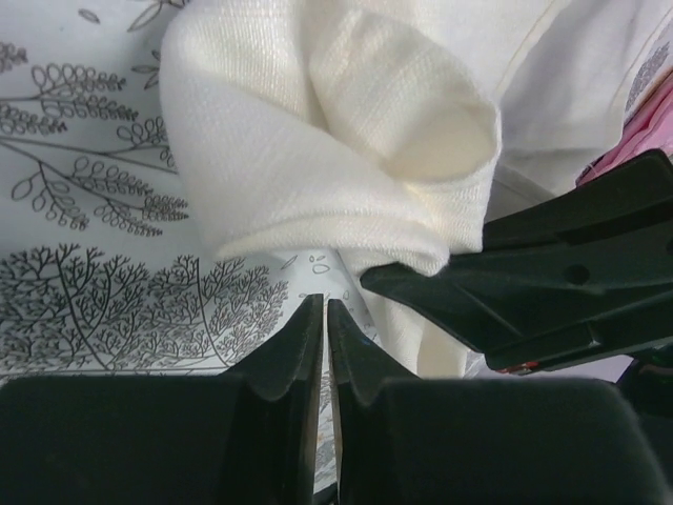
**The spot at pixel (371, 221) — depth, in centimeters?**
About 9.9 centimeters

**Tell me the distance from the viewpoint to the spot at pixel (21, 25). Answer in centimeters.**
About 6.4 centimeters

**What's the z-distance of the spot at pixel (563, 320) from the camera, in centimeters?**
About 17.3 centimeters

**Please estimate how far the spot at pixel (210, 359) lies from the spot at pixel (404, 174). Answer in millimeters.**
About 101 millimeters

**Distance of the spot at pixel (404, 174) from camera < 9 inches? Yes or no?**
Yes

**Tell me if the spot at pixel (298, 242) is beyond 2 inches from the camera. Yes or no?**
Yes

